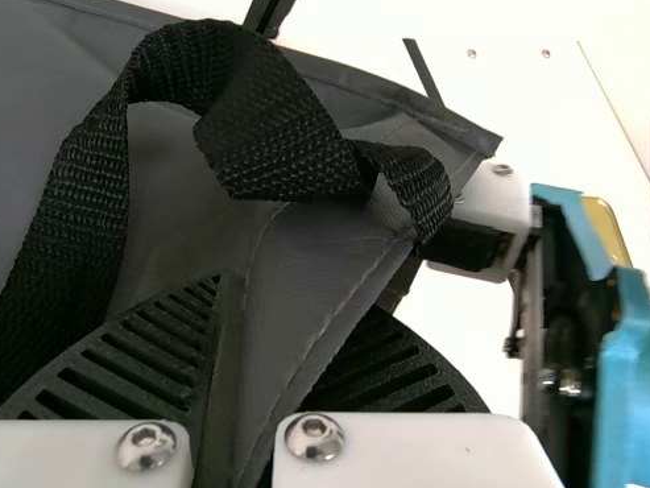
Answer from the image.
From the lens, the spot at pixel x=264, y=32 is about 46.2 centimetres away.
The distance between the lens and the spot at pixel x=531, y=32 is 64.6 centimetres.
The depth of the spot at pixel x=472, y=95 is 57.8 centimetres.
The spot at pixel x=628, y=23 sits 66.0 centimetres from the camera.
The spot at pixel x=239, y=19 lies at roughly 43.8 centimetres from the camera.
